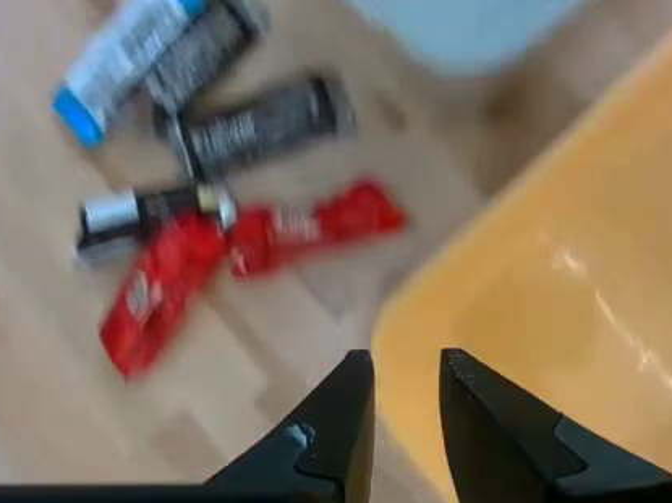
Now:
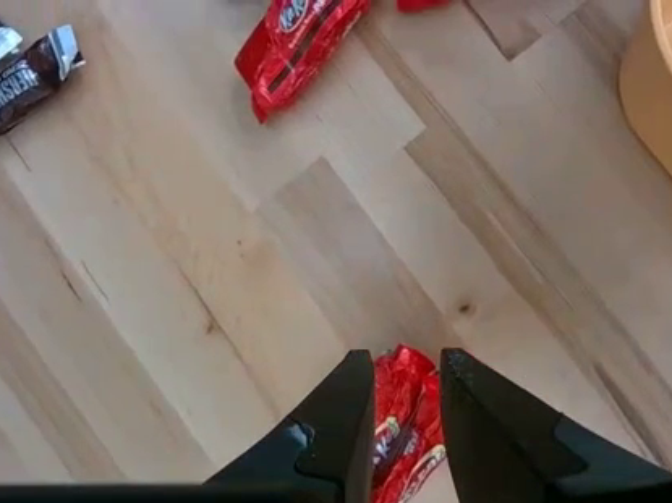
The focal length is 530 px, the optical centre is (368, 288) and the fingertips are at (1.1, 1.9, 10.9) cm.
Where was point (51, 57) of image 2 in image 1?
out of view
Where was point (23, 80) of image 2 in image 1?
out of view
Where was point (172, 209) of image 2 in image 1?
[59, 454]
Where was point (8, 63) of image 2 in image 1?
out of view
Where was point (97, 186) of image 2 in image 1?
out of view
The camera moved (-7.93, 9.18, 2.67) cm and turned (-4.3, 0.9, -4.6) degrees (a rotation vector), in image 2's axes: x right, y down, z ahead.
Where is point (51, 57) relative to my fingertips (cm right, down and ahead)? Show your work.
Same point in image 1: out of view, so can't triangulate
Depth by eye ~ 24.7 cm
Right of the camera ~ -15.0 cm
Down from the camera ~ -11.0 cm
Offset = (right, down, depth) - fingertips = (-15.0, -11.0, 24.7) - (1.1, 1.9, 10.9) = (-16.1, -12.9, 13.8) cm
If I closed now, would that point be between the fingertips? no
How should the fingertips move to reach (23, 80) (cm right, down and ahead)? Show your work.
Same point in image 1: out of view, so can't triangulate
Depth by eye ~ 24.6 cm
Right of the camera ~ -16.2 cm
Down from the camera ~ -9.8 cm
Offset = (right, down, depth) - fingertips = (-16.2, -9.8, 24.6) - (1.1, 1.9, 10.9) = (-17.3, -11.7, 13.7) cm
If I closed now, would that point be between the fingertips? no
